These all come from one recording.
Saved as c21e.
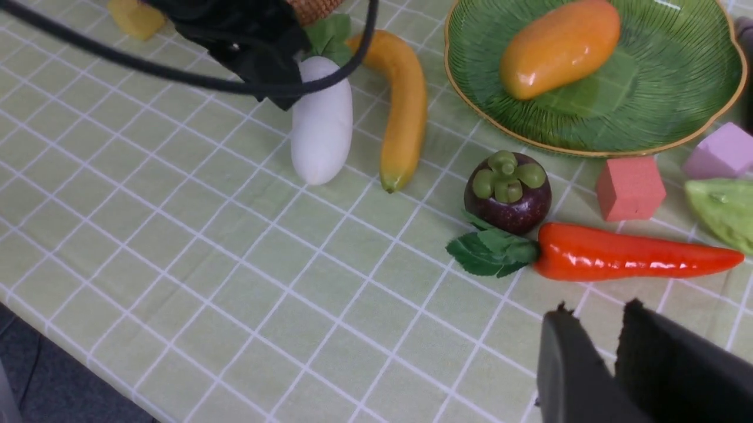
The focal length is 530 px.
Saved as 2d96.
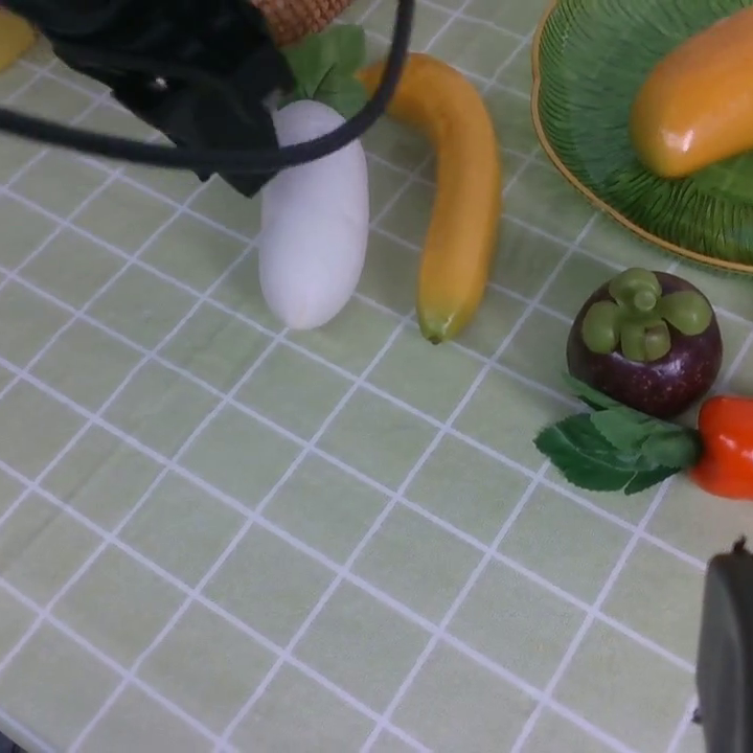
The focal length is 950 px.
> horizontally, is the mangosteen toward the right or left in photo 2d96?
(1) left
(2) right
2
